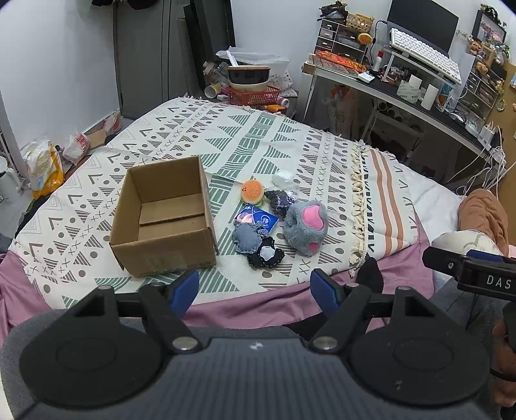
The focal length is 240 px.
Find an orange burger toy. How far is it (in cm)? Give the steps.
Location: (252, 191)
Opposite edges: (240, 192), (263, 192)
Size in pixels = 263 - 240 = 23 px
Actual size ≈ 5.0 cm
Distance from the camera = focal length * actual size / size in pixels = 240 * 5.0 / 23 = 52.2 cm
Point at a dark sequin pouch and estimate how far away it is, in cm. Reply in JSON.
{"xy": [280, 200], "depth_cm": 50.0}
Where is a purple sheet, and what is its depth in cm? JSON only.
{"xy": [258, 307], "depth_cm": 37.9}
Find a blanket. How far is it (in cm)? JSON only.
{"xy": [245, 138], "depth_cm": 70.8}
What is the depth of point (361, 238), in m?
0.49
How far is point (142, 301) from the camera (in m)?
0.08
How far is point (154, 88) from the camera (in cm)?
142.3
